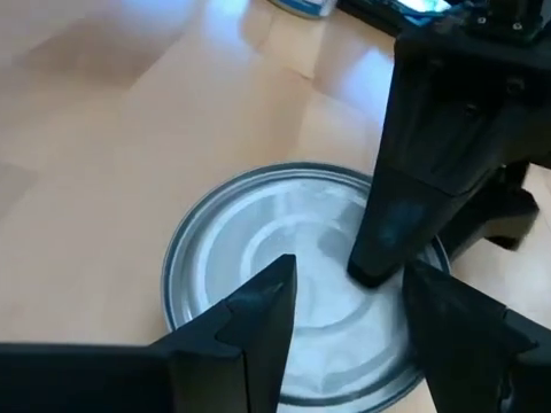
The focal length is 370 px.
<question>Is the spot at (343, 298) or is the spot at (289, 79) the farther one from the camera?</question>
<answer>the spot at (289, 79)</answer>
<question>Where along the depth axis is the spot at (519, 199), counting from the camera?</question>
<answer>14.8 centimeters</answer>
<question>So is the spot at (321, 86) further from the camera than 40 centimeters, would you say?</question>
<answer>no</answer>
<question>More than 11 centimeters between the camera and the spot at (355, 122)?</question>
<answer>yes</answer>
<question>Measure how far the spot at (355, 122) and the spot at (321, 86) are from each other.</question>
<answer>3.2 centimeters</answer>
